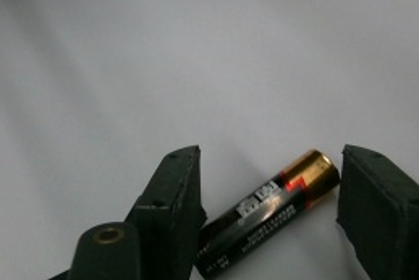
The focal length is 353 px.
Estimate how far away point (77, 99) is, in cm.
13.8
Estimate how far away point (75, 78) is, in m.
0.143
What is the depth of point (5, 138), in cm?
13.2
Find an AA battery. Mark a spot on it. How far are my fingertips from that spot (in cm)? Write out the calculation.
Where the fingertips would meet: at (269, 172), depth ~ 11.2 cm
AA battery: at (269, 214), depth ~ 10.1 cm
Ahead = object depth - fingertip depth = 10.1 - 11.2 = -1.1 cm
Right of the fingertips ~ -0.1 cm
Down from the fingertips ~ 1.1 cm
Distance = sqrt(ahead**2 + right**2 + down**2) = sqrt((-1.1)**2 + (-0.1)**2 + 1.1**2) = 1.6 cm
